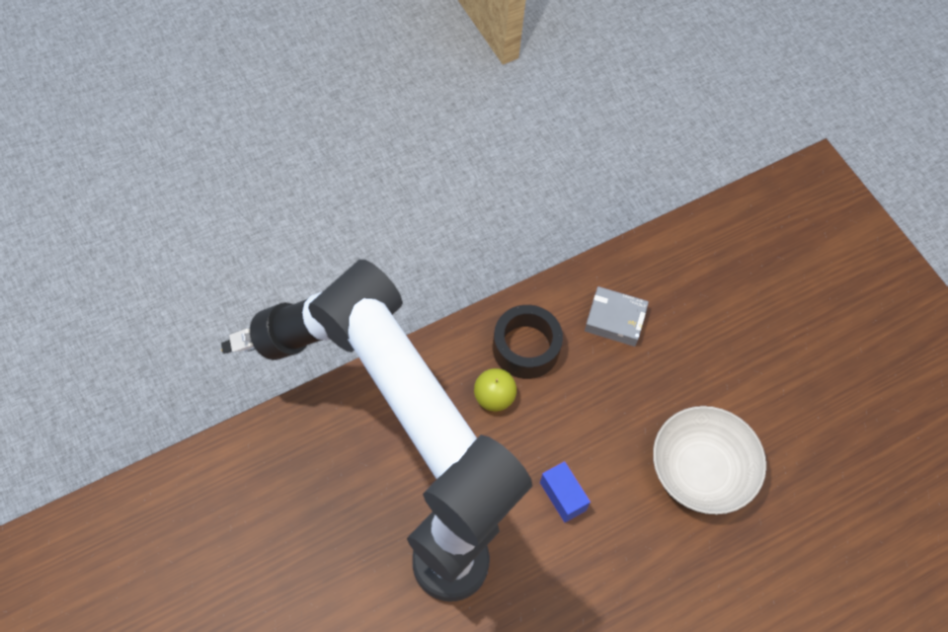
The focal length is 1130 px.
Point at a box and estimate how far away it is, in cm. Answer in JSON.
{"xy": [616, 316], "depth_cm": 179.3}
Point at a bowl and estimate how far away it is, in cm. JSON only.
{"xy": [709, 459], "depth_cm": 171.7}
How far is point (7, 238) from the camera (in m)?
2.874
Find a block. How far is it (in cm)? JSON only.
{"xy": [564, 492], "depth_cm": 164.3}
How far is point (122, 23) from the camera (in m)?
3.203
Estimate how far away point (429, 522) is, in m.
1.472
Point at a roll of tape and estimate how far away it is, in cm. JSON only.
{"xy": [533, 321], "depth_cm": 178.8}
